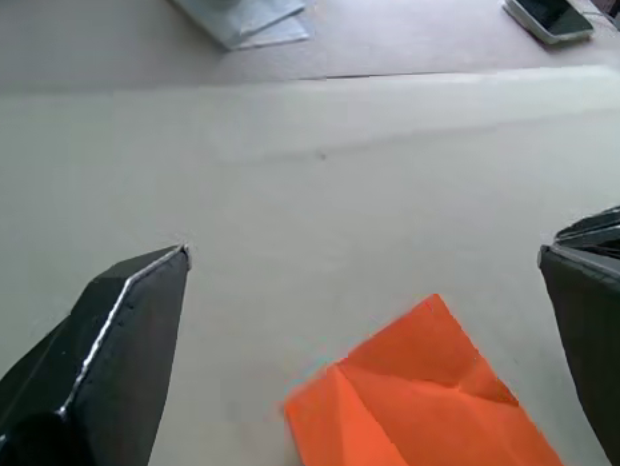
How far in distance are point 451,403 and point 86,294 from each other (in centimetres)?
17.0

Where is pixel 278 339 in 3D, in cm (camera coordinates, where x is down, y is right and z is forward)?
(4.4, -1.3, 22.2)

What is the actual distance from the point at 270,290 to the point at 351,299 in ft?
0.134

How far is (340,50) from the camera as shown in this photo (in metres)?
0.380

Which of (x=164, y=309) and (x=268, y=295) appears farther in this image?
(x=268, y=295)

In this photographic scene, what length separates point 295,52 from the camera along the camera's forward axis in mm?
359

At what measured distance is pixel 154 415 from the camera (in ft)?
0.276

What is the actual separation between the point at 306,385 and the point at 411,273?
97 mm

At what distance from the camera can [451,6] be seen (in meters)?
0.501

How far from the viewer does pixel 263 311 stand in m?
0.229

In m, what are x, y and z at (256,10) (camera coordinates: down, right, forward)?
(-0.153, -0.037, 0.361)

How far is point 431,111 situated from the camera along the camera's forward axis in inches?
14.72

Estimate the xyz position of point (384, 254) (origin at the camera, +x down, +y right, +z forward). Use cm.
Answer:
(1.1, 4.0, 28.1)

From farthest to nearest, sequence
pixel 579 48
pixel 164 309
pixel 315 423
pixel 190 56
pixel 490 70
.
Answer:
pixel 579 48 > pixel 490 70 > pixel 190 56 > pixel 315 423 > pixel 164 309

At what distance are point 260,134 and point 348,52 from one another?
12.5cm

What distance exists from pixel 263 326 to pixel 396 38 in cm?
29.1

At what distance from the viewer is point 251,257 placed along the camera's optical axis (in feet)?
0.809

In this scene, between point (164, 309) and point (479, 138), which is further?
point (479, 138)

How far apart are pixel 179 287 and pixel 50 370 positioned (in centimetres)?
3.8

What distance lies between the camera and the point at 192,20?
33.8 cm

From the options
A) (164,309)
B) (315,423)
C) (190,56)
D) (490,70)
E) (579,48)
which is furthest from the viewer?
(579,48)

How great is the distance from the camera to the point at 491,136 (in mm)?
382

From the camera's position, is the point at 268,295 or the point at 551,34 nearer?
the point at 268,295
